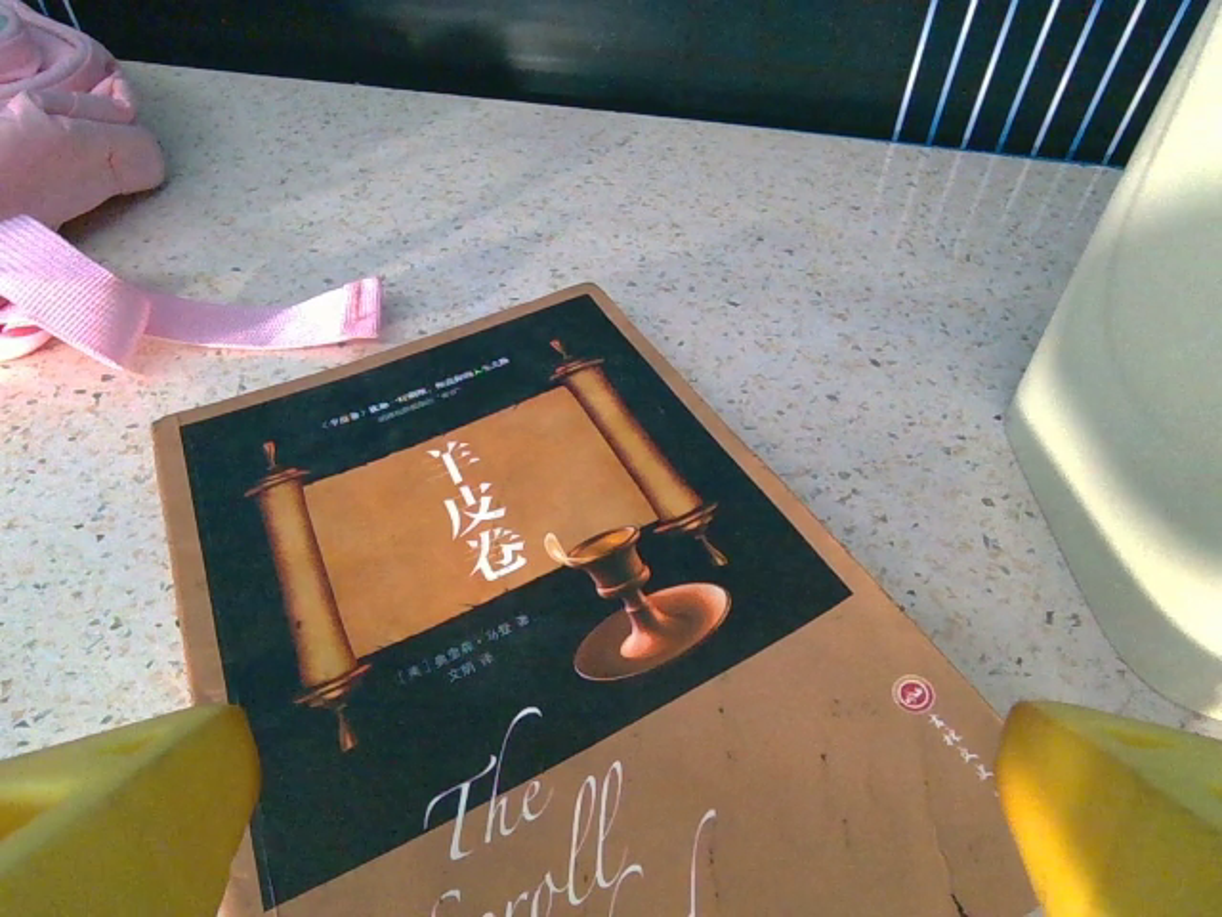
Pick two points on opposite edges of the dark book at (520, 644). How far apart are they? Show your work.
Real span ≈ 15.4 cm
Edge pixels: (194, 695), (879, 588)
Span in pixels = √((879 − 194)² + (695 − 588)²) = 693 px
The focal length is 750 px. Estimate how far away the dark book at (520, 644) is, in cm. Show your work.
Depth = focal length × real span / span in pixels = 750 × 15.4 / 693 = 16.7 cm
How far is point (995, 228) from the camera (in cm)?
32.9
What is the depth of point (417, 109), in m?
0.400
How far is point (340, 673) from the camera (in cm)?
16.7
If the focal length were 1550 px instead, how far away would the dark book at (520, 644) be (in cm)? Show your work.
Depth = focal length × real span / span in pixels = 1550 × 15.4 / 693 = 34.4 cm
